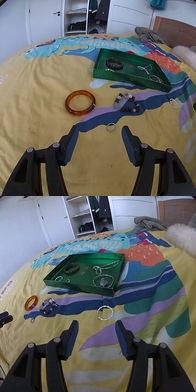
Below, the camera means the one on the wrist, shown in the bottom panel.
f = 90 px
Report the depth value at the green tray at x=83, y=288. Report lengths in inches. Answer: 11.0 in.
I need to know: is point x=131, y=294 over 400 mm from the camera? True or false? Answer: False
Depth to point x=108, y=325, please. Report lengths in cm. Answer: 20.0 cm or so.
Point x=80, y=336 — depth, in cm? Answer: Maybe 19.4 cm.
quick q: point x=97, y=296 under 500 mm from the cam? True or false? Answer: True
